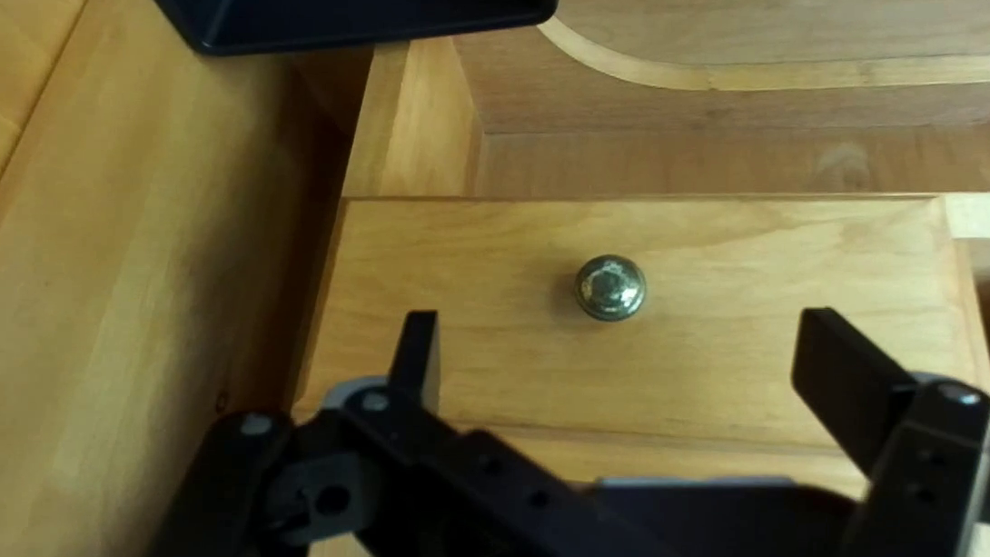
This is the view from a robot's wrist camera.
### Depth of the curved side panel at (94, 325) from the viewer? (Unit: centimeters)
26.2 cm.

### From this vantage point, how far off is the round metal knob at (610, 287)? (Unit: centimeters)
20.6 cm.

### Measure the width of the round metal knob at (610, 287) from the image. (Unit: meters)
0.022 m.

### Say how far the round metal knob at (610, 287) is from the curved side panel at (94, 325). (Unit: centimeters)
20.2 cm.

